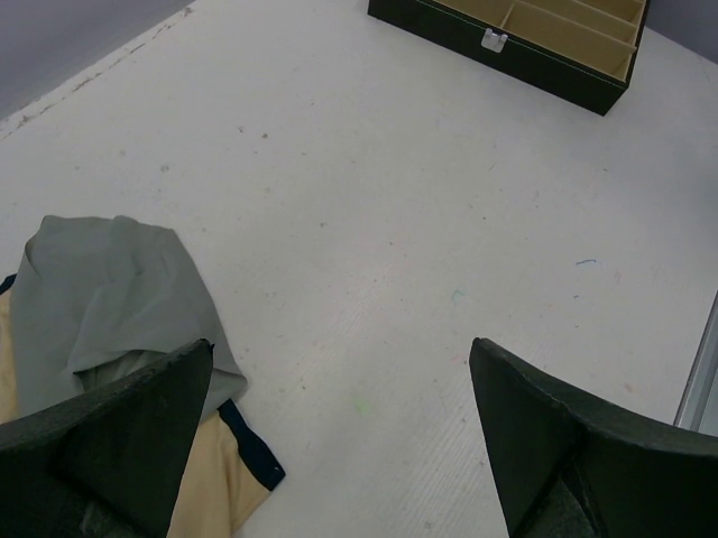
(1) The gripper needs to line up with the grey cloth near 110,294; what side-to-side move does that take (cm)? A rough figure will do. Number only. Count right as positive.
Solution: -20
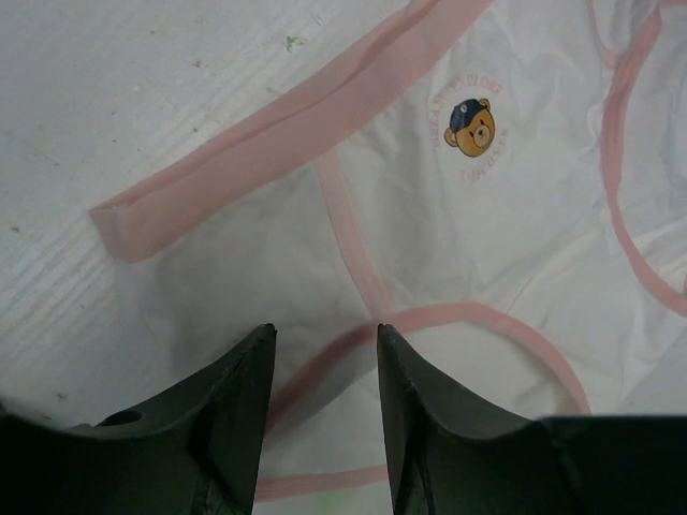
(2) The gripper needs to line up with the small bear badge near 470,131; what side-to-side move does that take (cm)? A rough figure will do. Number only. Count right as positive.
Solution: 6
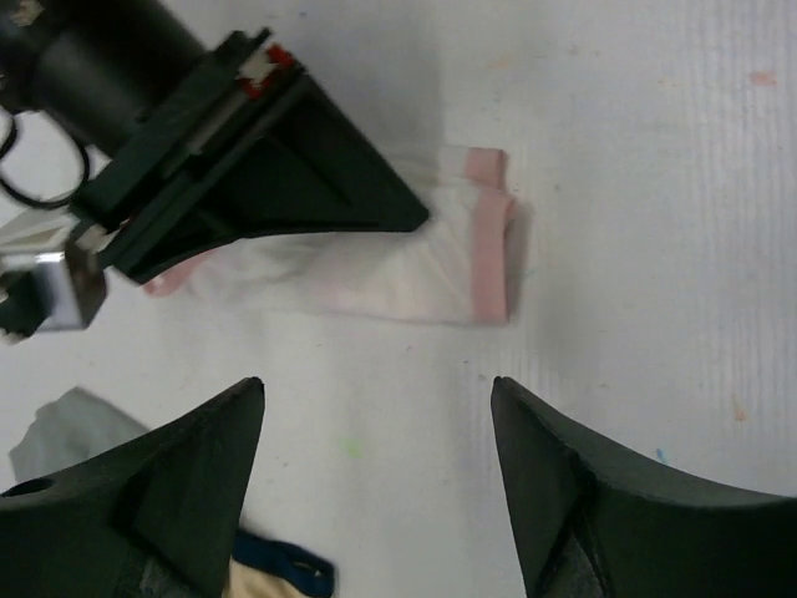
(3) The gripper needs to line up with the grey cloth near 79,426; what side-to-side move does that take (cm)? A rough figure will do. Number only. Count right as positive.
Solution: -24
